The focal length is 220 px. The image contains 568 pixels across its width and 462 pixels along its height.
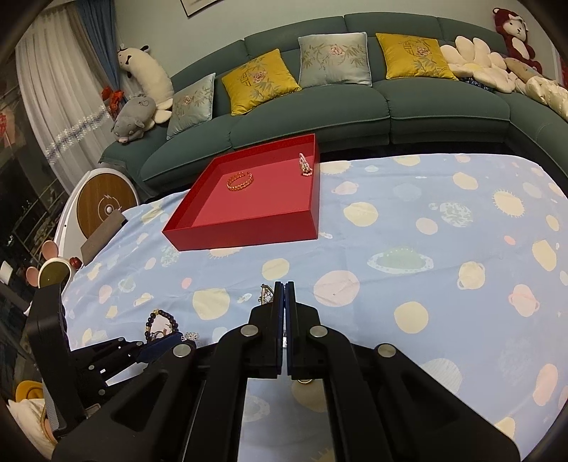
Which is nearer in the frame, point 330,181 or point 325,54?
point 330,181

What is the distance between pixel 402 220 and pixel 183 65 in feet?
6.444

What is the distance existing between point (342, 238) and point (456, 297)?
0.150 meters

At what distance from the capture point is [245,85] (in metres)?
1.040

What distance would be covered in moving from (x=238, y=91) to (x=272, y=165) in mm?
936

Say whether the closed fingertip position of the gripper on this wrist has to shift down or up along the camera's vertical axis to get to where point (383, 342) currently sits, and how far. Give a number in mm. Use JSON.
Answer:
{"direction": "down", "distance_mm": 61}

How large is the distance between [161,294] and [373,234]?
30.9 cm

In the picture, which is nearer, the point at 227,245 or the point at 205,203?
the point at 227,245

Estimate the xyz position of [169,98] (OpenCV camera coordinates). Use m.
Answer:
(-0.951, -1.087, 1.379)

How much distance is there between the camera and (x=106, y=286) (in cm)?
33.5

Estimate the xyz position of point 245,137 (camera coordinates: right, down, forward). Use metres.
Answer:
(-0.172, -0.405, 0.886)

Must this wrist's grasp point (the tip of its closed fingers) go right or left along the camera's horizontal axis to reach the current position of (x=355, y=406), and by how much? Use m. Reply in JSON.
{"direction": "right", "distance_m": 0.018}

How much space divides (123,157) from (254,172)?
1190 mm

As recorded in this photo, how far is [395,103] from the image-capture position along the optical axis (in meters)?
0.674

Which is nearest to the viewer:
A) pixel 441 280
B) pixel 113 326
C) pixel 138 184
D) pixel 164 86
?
pixel 441 280

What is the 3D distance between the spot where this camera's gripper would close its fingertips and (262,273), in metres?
0.131

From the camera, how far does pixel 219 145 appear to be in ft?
3.048

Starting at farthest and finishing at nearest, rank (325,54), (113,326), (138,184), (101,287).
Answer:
(138,184)
(325,54)
(101,287)
(113,326)

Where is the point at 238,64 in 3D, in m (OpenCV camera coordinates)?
(-0.322, -1.152, 1.170)

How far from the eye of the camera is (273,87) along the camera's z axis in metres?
1.011

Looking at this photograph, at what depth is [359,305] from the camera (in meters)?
0.192

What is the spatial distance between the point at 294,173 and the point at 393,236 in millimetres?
228

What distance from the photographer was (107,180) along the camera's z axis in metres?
0.942

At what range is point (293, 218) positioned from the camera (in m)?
0.248

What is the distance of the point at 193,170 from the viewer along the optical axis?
1027 millimetres

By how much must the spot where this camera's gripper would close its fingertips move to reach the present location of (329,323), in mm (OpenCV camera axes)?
(41, 51, 59)

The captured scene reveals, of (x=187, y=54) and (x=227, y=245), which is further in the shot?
(x=187, y=54)
